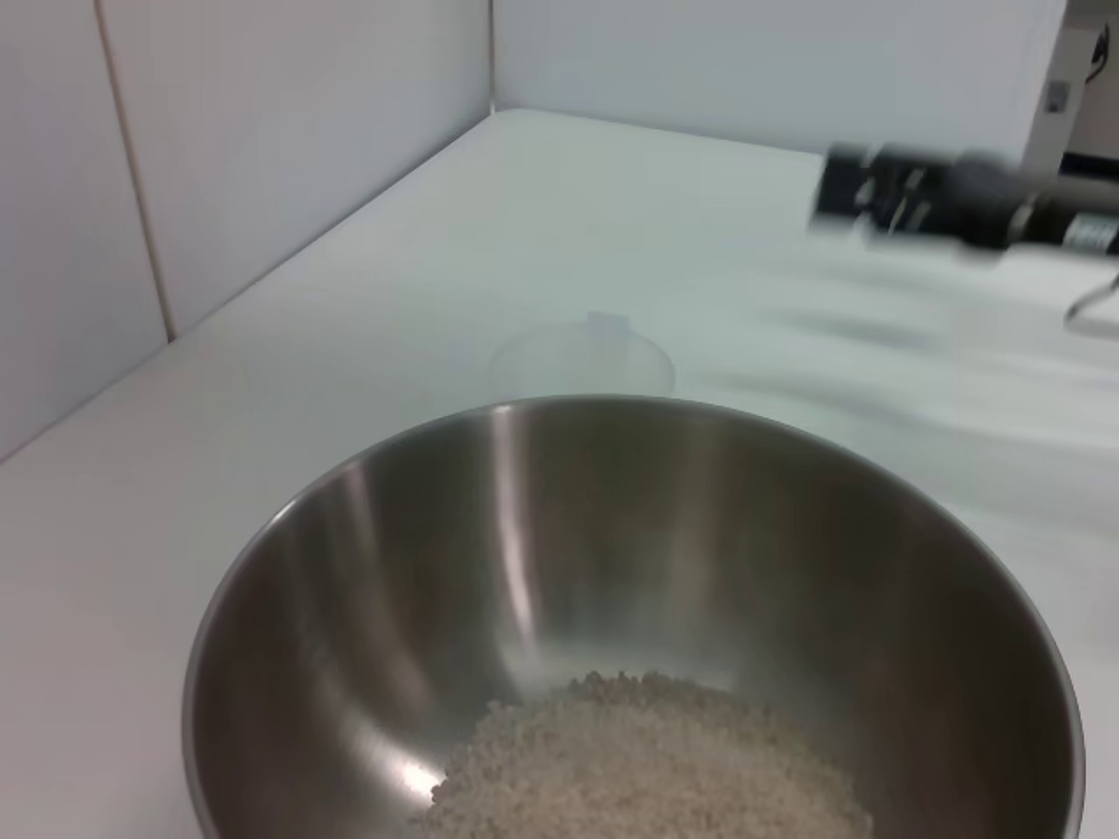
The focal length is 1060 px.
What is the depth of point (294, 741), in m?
0.309
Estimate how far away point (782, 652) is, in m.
0.364
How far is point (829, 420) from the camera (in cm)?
50.1
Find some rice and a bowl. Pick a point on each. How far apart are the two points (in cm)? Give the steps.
Rice: pixel (654, 755), depth ~ 34.8 cm
Bowl: pixel (507, 551), depth ~ 37.4 cm
Gap in the image plane ~ 8.0 cm
Depth gap = 37.4 - 34.8 = 2.6 cm
Straight-line distance = sqrt(gap in the image plane**2 + depth gap**2) = sqrt(8.0**2 + 2.6**2) = 8.4 cm
